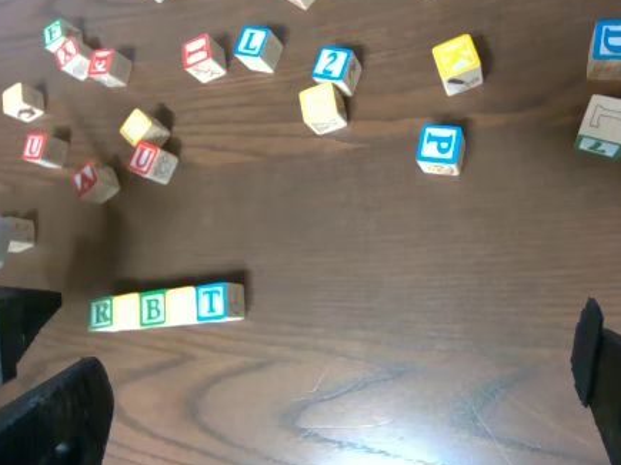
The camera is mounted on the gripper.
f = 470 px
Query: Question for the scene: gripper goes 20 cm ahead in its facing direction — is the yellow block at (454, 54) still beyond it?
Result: Yes
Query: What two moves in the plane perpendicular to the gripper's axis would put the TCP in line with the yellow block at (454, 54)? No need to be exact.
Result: It's 9 cm right and 3 cm up in the gripper's frame.
